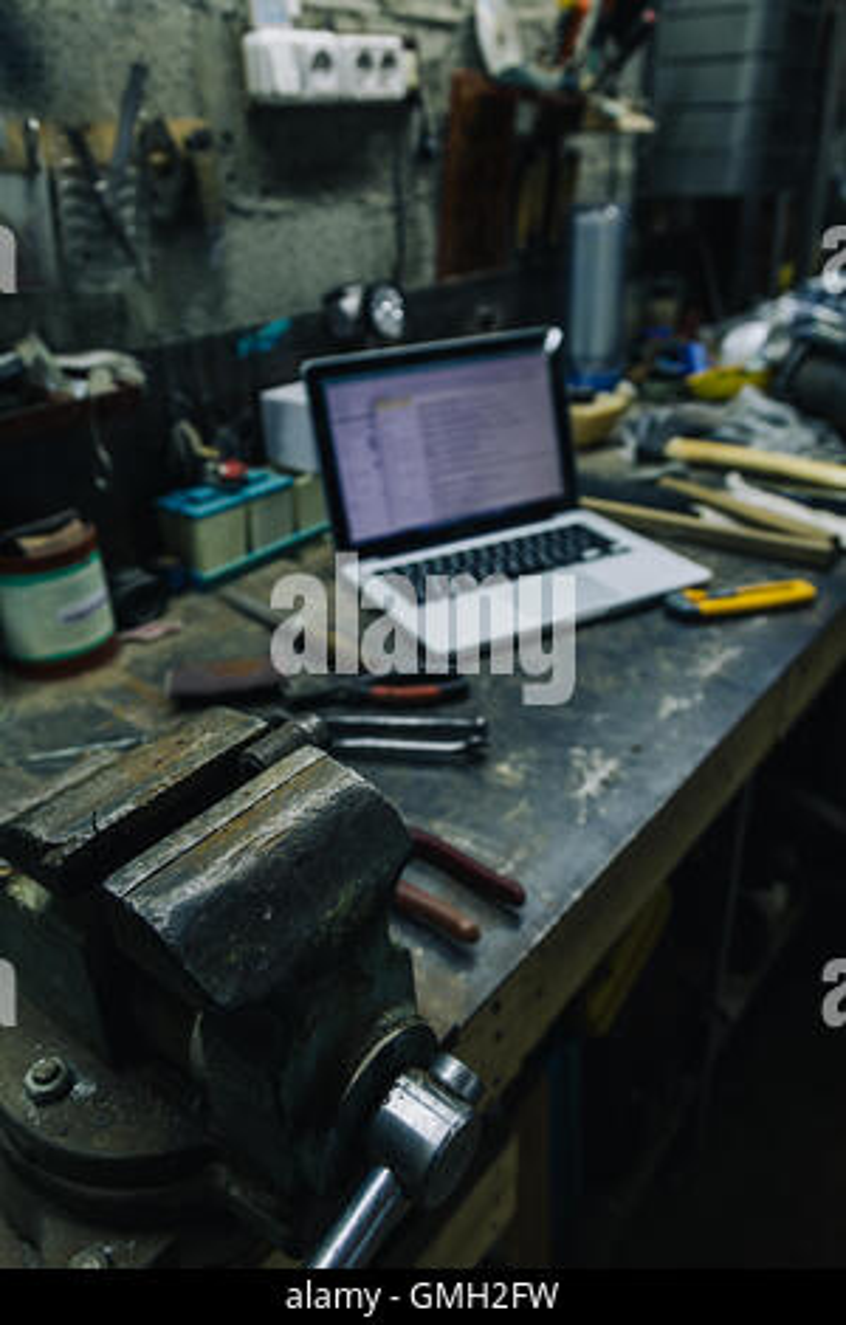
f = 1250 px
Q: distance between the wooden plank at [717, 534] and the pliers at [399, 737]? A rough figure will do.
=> 0.5 m
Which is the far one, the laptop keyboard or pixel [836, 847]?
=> pixel [836, 847]
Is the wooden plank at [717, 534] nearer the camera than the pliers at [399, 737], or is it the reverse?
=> the pliers
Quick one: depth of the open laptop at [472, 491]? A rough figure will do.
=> 1.4 m
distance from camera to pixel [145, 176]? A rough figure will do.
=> 1.3 m
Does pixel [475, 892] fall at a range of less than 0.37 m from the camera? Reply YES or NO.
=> NO
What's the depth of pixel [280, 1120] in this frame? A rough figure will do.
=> 0.7 m
